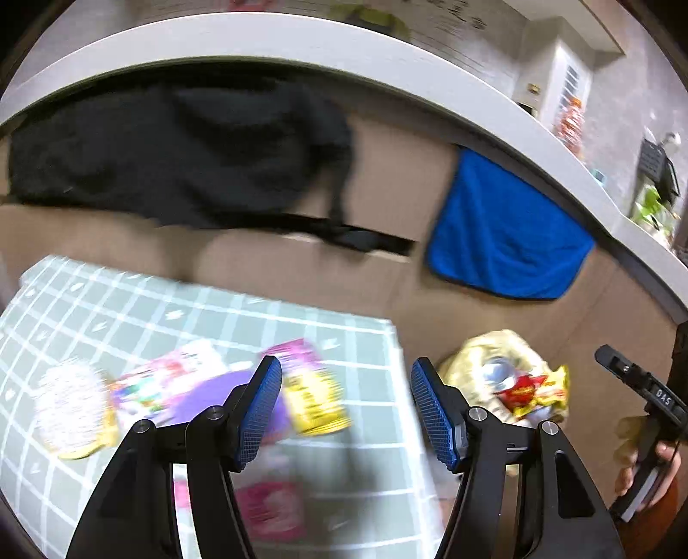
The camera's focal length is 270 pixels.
Say which is more distant from the camera: point (x=361, y=353) or the pink wrapper located at (x=269, y=508). -> Point (x=361, y=353) is deeper.
Along the viewing direction, how far away is the black bag located at (x=172, y=146) (centimeters)? -> Around 20.0cm.
How far does the yellowish trash bag located at (x=486, y=357) lie from the point of view of this shot (centimeters)? -> That's 36.0cm.
Q: distance between the pink wrapper located at (x=269, y=508) and the yellowish trash bag located at (x=486, y=357) (centimeters)? -> Roughly 35.7cm in a straight line.
